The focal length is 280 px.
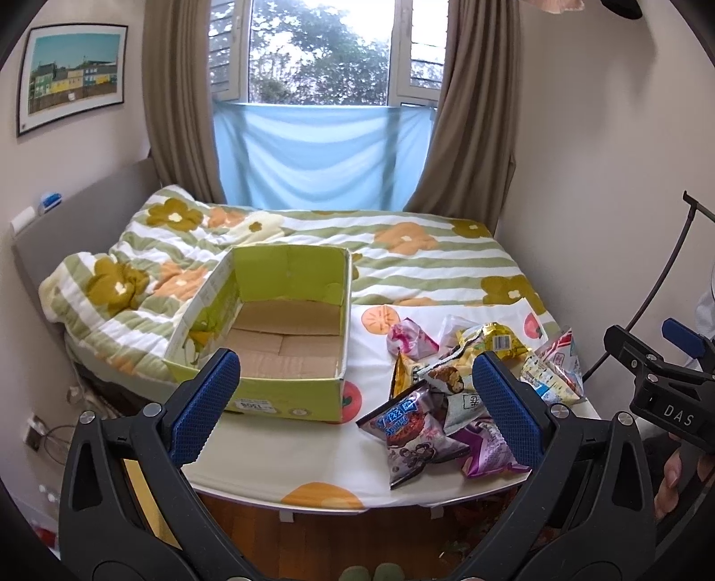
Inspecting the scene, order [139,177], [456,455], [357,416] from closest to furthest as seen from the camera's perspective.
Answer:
[456,455]
[357,416]
[139,177]

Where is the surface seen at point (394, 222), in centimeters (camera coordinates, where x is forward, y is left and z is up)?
(142.6, -19.1, 27.1)

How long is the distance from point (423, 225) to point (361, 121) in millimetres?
710

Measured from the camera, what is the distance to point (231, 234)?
125.2 cm

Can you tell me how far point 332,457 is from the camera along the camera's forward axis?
32.8 cm

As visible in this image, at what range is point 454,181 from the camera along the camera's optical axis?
5.054 ft

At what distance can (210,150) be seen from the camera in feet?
4.355

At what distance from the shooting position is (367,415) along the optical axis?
14.85 inches

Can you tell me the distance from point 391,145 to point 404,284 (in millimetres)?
930

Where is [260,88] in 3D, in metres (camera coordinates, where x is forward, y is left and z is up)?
(1.333, 0.600, 1.142)

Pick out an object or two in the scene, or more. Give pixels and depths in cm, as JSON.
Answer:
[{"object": "white fruit-print cloth", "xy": [286, 452], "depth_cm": 32.8}, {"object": "empty green cardboard box", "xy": [286, 331], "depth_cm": 53.0}]

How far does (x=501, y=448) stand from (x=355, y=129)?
1603mm

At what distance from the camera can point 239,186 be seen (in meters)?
1.562

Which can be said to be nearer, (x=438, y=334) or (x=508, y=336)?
(x=508, y=336)

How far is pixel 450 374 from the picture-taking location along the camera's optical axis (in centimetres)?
33.4

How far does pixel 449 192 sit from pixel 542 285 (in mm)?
811

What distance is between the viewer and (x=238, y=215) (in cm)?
139.9

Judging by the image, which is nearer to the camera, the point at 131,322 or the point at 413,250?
the point at 131,322
